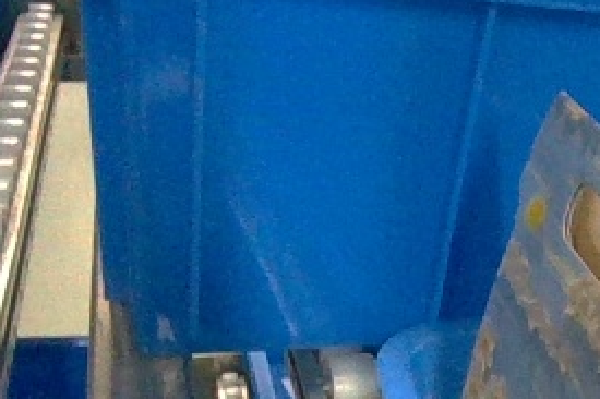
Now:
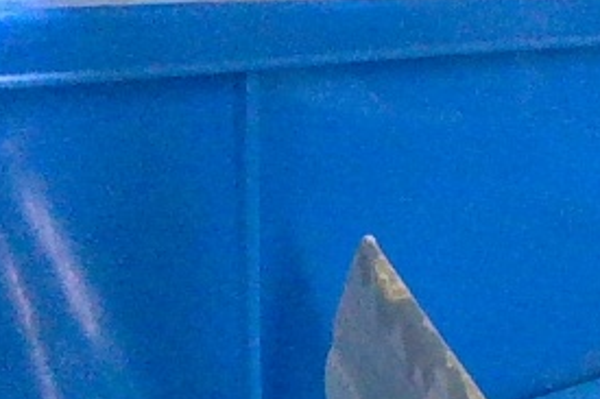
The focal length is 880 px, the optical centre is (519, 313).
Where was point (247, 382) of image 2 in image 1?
[444, 231]
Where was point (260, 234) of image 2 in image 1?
[476, 120]
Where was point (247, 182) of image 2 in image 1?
[477, 80]
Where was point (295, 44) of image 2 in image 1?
out of view
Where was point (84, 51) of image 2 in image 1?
out of view
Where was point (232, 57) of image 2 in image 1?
out of view
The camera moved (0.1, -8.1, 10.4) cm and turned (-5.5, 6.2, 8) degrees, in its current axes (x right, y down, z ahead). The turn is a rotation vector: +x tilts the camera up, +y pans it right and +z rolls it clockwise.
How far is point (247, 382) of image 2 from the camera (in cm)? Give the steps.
Match in image 1: (444, 231)
Lens distortion: small
With the camera's turn undone = (444, 231) rotated by (5.5, -6.2, -8) degrees = (328, 161)
Parallax in y = 161 − 382 = -221 px
Pixels from centre = 161 − 313 = -152 px
Depth = (focal length × move down − pixels from centre × move ahead) / parallax = (880 × (-8.1) − (-152) × 10.4) / (-221) = (-7128 − (-1580.8)) / (-221) = -5547.2 / (-221) = 25.1 cm
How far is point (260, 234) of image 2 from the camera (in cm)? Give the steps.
Match in image 1: (476, 120)
Lens distortion: small
With the camera's turn undone = (476, 120) rotated by (5.5, -6.2, -8) degrees = (344, 41)
Parallax in y = 41 − 234 = -193 px
Pixels from centre = 41 − 313 = -272 px
Depth = (focal length × move down − pixels from centre × move ahead) / parallax = (880 × (-8.1) − (-272) × 10.4) / (-193) = (-7128 − (-2828.8)) / (-193) = -4299.2 / (-193) = 22.3 cm
